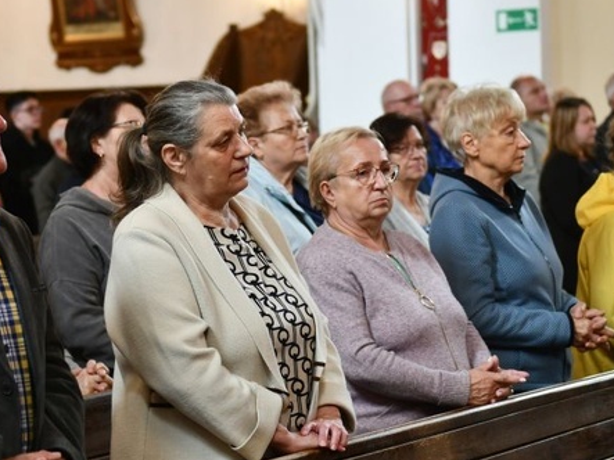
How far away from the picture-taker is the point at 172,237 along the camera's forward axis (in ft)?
10.1

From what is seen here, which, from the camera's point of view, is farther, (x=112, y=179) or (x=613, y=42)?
(x=613, y=42)

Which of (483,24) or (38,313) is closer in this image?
(38,313)

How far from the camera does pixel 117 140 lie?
431cm

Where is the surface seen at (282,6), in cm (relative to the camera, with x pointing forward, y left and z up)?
(1435, 22, 199)

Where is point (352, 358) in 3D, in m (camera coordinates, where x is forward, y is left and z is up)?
(3.65, -0.10, -0.29)

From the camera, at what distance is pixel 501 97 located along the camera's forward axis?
4426 mm

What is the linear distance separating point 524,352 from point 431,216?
17.2 inches

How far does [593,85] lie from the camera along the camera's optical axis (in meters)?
9.59

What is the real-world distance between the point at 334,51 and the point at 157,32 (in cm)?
570

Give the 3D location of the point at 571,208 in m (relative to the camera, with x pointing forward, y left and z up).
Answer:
(6.67, -1.09, 0.09)

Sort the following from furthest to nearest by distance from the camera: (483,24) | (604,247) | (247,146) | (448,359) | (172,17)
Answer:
(172,17) > (483,24) > (604,247) > (448,359) > (247,146)

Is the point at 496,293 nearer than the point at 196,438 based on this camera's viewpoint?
No

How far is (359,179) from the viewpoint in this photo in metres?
3.89

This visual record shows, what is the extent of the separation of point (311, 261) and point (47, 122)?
12325 millimetres

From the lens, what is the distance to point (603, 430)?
3737mm

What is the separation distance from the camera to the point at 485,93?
14.6ft

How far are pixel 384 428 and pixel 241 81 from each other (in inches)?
428

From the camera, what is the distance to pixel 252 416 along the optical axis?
117 inches

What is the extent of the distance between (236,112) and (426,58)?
264 inches

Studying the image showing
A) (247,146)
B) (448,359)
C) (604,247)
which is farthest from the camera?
(604,247)

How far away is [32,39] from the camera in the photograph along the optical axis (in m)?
16.1

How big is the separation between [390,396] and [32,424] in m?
1.28
